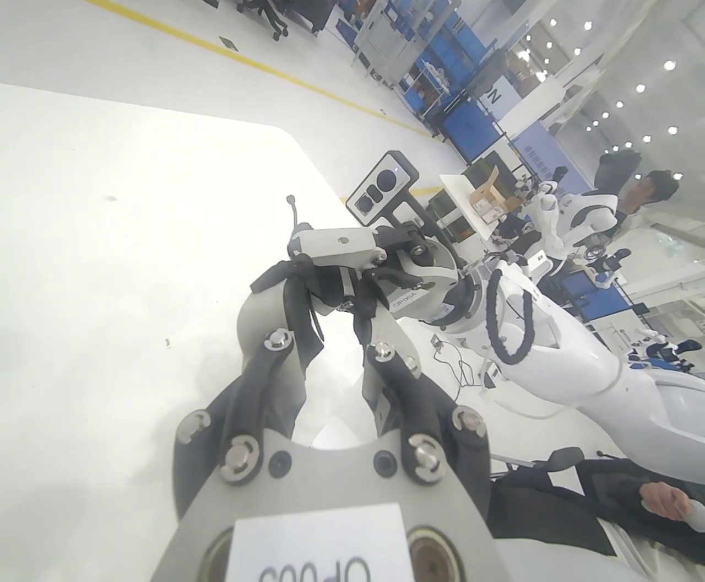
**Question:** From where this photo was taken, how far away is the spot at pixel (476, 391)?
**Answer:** ~186.6 centimetres

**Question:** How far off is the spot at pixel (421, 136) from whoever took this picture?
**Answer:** ~447.1 centimetres

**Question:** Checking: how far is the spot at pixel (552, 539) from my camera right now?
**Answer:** ~68.3 centimetres

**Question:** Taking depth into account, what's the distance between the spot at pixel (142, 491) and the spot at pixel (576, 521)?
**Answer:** ~118.3 centimetres

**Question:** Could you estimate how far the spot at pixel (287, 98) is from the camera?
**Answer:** ~218.1 centimetres

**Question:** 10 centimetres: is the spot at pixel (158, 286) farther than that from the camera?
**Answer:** yes

